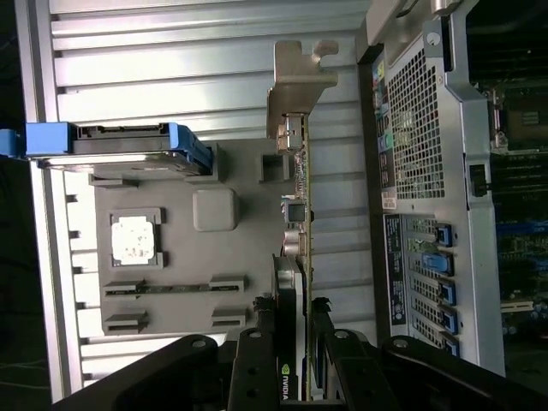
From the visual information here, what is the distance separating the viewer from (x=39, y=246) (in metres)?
0.367

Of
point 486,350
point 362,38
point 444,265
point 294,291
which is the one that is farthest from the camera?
point 362,38

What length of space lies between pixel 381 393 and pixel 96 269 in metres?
0.370

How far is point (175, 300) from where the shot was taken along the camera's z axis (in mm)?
364

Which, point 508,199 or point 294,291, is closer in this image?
point 294,291

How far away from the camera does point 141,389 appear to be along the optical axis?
0.266ft

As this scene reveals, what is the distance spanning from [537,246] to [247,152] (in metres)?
0.327

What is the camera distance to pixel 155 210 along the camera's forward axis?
0.353m

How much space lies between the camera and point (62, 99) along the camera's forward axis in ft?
1.209

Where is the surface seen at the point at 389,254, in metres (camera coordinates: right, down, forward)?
(0.123, 0.048, 0.357)

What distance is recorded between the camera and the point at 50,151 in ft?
0.689

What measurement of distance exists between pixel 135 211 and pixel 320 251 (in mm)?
202

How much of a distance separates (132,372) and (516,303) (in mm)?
393

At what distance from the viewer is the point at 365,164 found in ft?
1.179

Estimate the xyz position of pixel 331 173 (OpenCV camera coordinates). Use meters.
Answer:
(0.065, -0.040, 0.372)

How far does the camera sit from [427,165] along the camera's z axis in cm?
25.3

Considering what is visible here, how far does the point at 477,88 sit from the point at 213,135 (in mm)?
286

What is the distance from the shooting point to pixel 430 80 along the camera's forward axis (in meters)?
0.241

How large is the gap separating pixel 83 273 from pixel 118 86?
212 mm

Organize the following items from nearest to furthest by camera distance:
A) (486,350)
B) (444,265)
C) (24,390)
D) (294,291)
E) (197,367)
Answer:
(197,367) < (294,291) < (486,350) < (444,265) < (24,390)

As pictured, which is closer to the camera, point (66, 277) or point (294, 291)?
point (294, 291)

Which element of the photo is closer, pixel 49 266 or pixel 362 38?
pixel 362 38

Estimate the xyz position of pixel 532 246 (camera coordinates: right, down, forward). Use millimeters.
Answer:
(278, 39, 358)
